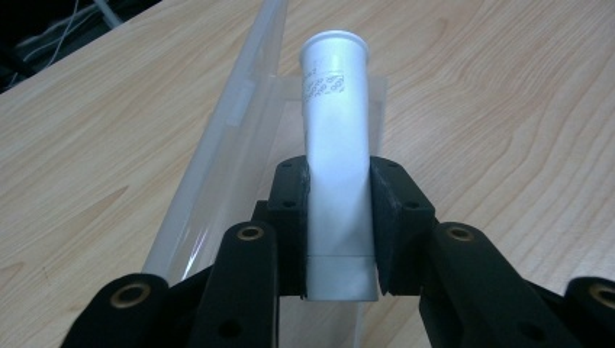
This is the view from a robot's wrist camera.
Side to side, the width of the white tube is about 0.7 inches.
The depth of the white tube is 3.8 inches.
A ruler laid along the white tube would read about 3.4 inches.
